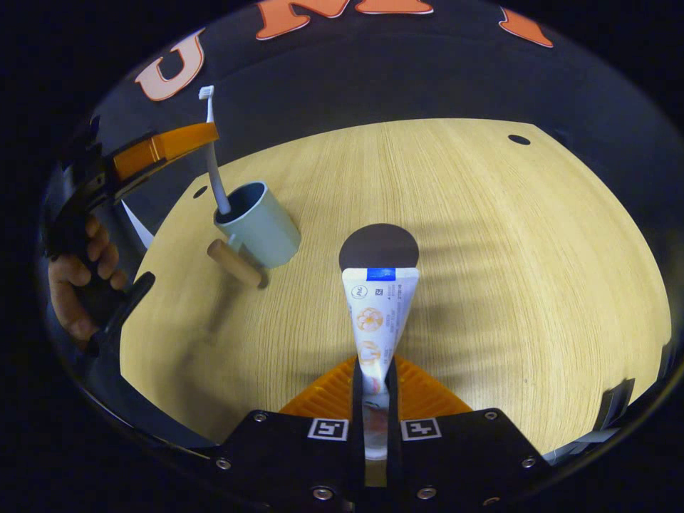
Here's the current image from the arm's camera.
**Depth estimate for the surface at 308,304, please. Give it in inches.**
9.0in

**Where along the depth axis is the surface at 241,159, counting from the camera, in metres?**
0.541m

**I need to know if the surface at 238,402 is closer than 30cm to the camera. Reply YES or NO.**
YES

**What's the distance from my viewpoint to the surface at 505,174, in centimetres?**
27.0cm

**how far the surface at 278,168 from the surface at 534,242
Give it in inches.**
17.4in

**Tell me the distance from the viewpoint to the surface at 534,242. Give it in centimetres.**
19.7cm

